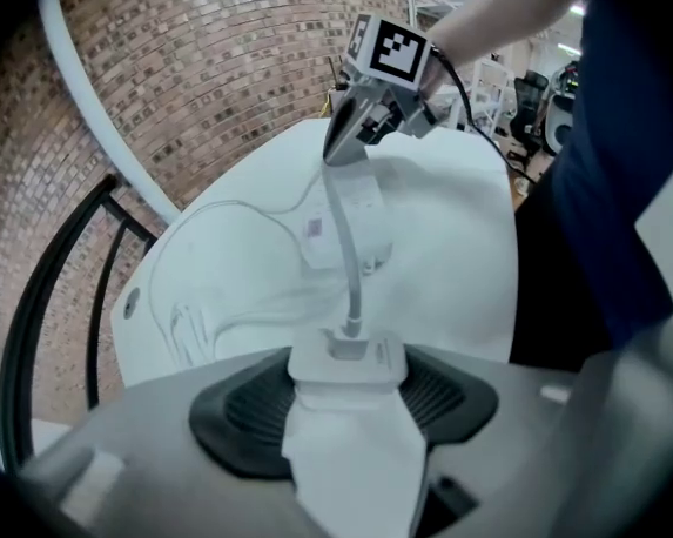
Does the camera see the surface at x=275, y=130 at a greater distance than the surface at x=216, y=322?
yep
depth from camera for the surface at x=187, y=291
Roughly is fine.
197 mm
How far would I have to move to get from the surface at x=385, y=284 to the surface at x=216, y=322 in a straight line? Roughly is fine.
184 mm
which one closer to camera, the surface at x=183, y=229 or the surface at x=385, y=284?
the surface at x=385, y=284
